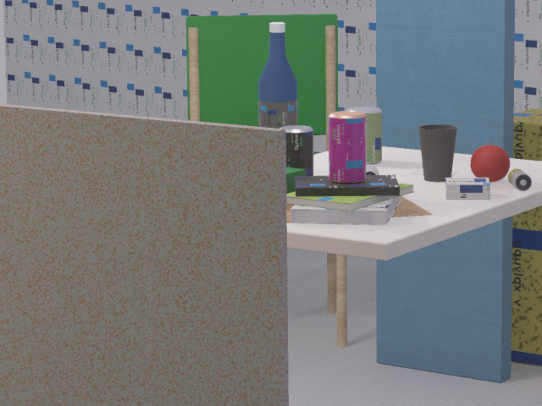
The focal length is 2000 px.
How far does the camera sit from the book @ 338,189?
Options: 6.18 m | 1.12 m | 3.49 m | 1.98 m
3.49 m
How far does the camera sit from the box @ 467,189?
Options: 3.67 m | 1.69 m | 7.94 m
3.67 m
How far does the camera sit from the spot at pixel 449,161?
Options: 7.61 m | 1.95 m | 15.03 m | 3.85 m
3.85 m
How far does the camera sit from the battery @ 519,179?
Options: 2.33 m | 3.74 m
3.74 m
